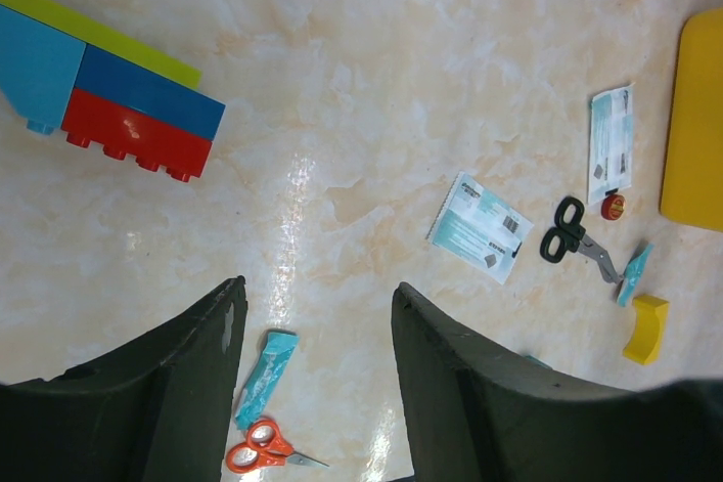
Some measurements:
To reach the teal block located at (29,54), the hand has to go left.
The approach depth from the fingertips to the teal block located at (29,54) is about 9cm.
